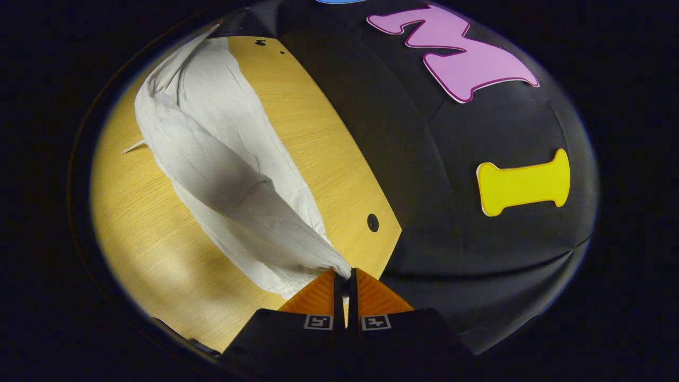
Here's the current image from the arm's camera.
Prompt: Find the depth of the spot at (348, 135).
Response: 512 millimetres

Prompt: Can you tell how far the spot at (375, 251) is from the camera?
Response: 433 millimetres

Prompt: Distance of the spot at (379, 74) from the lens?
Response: 317 millimetres

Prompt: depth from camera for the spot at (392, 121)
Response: 390 millimetres

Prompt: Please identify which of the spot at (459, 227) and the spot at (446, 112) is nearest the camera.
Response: the spot at (446, 112)

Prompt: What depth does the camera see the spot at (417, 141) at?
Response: 379 millimetres

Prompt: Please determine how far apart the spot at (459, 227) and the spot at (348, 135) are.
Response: 481 millimetres

